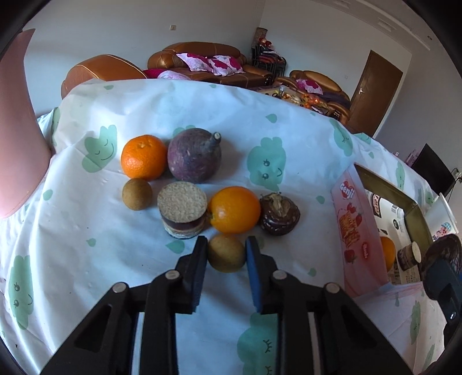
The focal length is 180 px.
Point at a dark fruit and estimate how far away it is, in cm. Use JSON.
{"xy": [279, 216], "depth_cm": 13.4}
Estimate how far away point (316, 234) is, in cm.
15.3
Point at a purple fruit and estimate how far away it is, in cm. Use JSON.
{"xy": [195, 151], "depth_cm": 13.6}
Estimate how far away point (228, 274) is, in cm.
11.7
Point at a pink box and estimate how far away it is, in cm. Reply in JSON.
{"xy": [364, 267], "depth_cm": 10.5}
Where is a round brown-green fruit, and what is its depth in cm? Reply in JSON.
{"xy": [227, 253], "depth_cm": 10.8}
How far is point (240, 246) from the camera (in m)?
0.11
